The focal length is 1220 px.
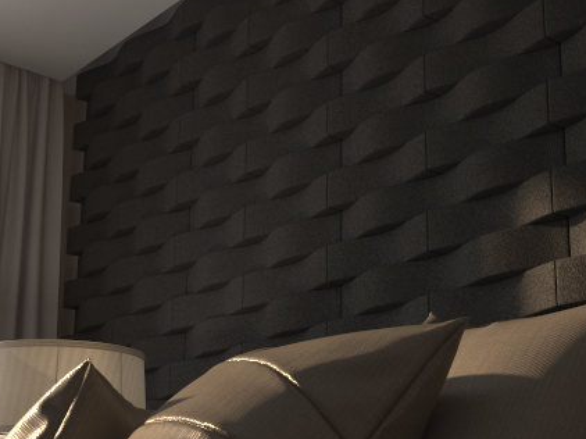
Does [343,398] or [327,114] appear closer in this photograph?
[343,398]

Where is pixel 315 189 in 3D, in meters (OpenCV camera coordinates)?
(0.06, -0.08, 3.28)

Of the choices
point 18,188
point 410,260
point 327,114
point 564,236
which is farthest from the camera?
point 18,188

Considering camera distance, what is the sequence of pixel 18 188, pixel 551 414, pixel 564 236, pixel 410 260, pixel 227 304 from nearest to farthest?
pixel 551 414 < pixel 564 236 < pixel 410 260 < pixel 227 304 < pixel 18 188

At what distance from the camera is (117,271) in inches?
164

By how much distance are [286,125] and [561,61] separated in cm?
104

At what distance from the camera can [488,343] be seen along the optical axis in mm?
1739

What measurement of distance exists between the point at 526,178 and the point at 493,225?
15cm

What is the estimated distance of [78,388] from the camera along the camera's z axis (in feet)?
6.12

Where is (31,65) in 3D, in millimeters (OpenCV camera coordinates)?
(-959, -567, 4666)

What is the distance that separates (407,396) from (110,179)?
2.89 metres

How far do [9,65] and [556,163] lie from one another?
8.79 feet

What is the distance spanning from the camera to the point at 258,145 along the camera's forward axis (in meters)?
3.55

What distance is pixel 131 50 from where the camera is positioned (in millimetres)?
4363

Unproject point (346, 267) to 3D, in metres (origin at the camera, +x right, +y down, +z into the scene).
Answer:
(0.14, 0.12, 3.11)

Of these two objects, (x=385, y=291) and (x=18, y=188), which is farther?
(x=18, y=188)

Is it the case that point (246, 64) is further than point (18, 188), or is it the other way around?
point (18, 188)

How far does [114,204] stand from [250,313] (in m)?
1.00

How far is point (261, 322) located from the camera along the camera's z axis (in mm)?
3442

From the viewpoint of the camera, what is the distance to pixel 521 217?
2623 millimetres

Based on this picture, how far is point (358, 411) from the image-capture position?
1606mm

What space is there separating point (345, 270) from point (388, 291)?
20cm

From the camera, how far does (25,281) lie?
4520 mm
